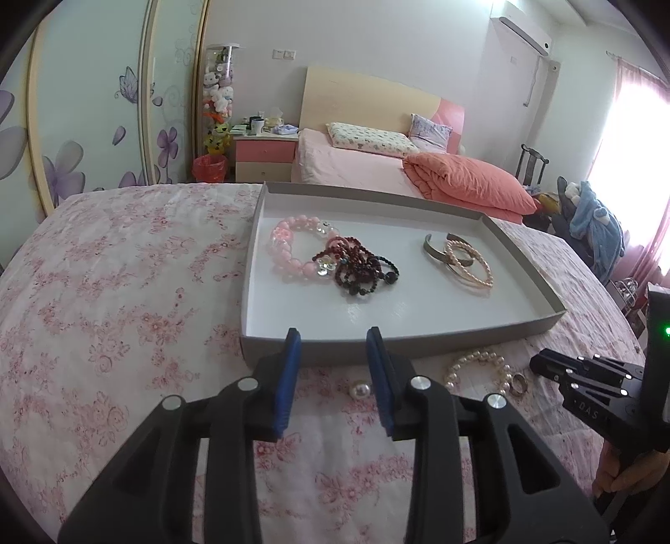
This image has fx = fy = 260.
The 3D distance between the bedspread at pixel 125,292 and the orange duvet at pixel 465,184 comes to 1.273 m.
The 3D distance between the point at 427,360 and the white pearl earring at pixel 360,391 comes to 0.061 m.
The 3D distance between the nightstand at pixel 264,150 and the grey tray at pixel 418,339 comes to 1.849 m.
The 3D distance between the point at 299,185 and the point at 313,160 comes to 1.195 m.
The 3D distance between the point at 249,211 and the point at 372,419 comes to 0.254 m.
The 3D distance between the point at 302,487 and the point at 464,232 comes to 0.366 m.
